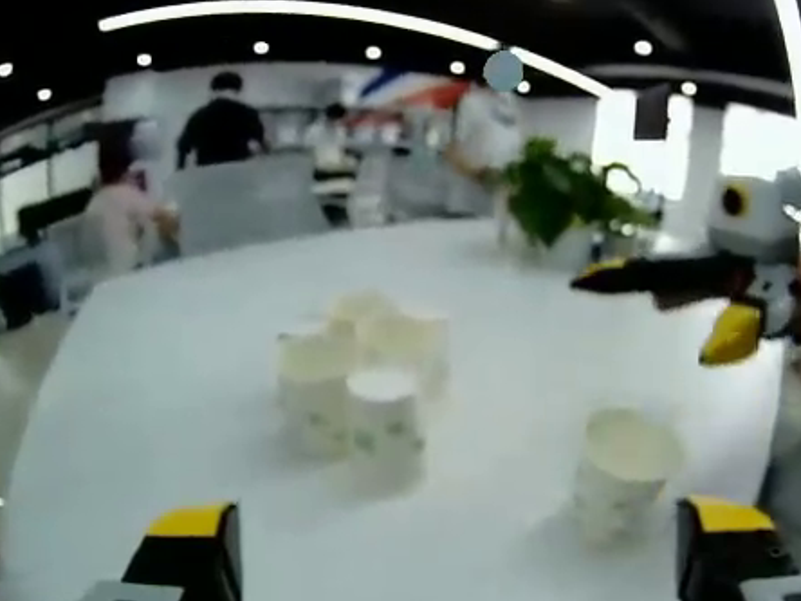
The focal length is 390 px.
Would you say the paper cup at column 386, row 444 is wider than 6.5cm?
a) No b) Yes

a) No

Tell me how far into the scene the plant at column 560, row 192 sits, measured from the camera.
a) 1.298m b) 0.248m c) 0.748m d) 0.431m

c) 0.748m

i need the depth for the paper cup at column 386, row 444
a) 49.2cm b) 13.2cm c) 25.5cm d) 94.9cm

c) 25.5cm

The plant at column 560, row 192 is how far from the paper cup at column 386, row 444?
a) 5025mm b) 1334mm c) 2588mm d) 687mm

d) 687mm

